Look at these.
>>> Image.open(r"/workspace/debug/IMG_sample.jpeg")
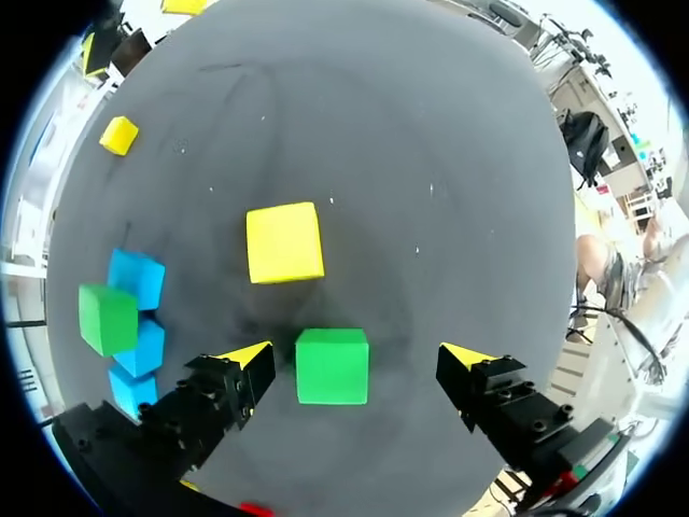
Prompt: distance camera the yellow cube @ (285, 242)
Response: 88 mm

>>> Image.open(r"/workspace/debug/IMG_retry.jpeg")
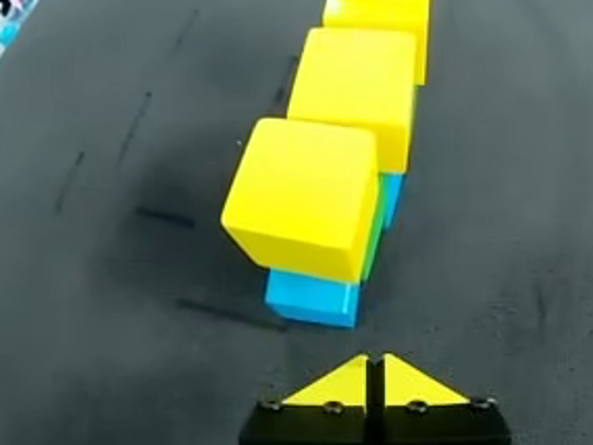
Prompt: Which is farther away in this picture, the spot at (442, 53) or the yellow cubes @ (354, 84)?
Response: The spot at (442, 53)

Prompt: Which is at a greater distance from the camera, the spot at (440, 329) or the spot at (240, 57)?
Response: The spot at (240, 57)

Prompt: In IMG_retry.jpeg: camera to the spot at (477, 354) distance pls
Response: 155 mm

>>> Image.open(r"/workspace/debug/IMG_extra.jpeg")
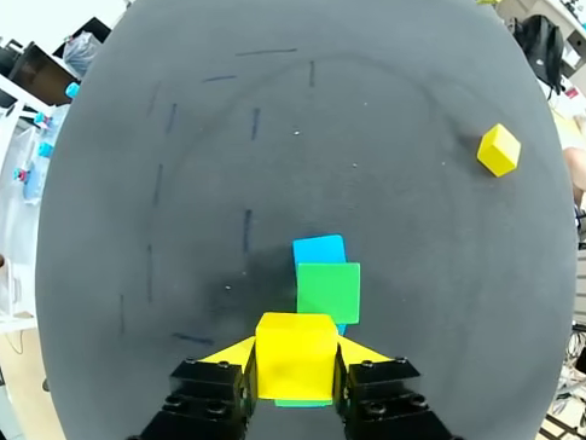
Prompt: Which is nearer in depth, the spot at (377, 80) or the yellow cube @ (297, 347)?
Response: The yellow cube @ (297, 347)

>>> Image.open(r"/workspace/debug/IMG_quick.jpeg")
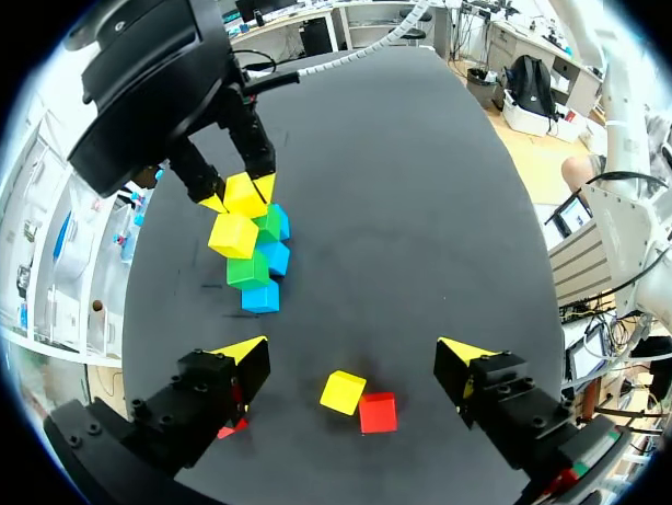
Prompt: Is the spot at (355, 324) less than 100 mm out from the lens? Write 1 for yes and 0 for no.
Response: 0

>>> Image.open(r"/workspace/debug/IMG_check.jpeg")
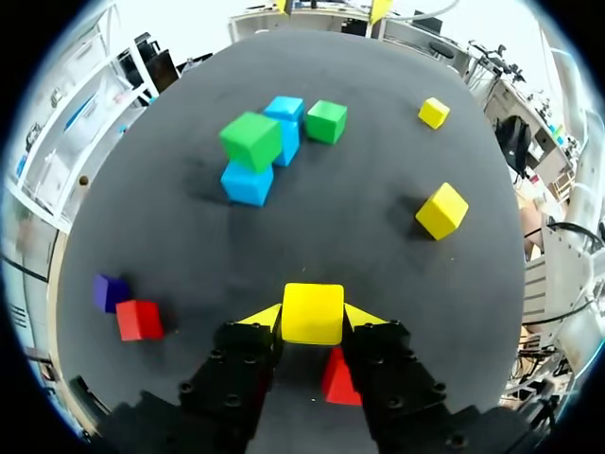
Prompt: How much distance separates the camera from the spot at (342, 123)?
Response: 172 mm

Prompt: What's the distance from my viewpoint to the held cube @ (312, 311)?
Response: 89 mm

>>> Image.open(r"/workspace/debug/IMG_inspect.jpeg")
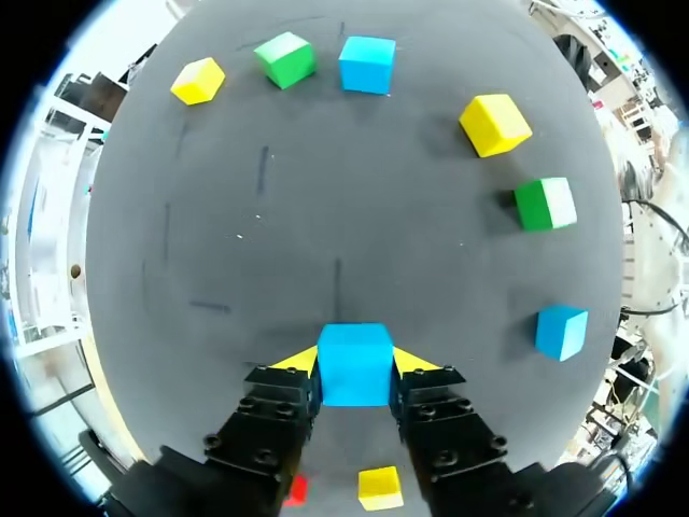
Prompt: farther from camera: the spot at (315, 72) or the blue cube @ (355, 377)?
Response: The spot at (315, 72)

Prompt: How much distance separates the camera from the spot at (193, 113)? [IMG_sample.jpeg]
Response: 121 mm

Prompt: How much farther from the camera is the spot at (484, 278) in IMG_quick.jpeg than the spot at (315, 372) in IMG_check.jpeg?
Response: 89 mm

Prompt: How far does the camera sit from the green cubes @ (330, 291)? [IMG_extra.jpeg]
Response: 116 mm

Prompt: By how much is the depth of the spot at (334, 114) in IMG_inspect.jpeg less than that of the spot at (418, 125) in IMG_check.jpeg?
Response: 83 mm

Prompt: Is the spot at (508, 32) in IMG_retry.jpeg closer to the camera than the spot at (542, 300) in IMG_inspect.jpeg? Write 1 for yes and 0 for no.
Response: 0

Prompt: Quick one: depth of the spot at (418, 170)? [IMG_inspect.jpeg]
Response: 120 mm

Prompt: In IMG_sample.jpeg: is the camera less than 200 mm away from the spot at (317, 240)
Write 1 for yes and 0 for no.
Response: 1

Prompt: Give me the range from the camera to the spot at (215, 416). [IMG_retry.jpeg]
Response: 171 mm

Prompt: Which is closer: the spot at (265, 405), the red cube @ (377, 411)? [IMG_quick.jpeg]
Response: The red cube @ (377, 411)

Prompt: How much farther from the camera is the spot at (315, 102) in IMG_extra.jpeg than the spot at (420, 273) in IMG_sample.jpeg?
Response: 77 mm

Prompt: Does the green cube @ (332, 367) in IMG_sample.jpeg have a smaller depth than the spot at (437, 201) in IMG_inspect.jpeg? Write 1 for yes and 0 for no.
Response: 1

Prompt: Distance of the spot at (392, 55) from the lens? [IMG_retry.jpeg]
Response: 106 mm

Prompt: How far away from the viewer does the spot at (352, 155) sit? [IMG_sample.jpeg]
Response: 127 mm

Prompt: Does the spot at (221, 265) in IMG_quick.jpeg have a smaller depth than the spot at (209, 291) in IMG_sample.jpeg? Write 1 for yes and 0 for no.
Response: 0

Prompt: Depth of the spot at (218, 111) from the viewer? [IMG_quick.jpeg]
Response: 103 mm

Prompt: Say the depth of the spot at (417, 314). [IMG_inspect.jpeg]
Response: 122 mm

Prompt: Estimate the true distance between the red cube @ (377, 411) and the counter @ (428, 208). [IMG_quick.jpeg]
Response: 213 mm

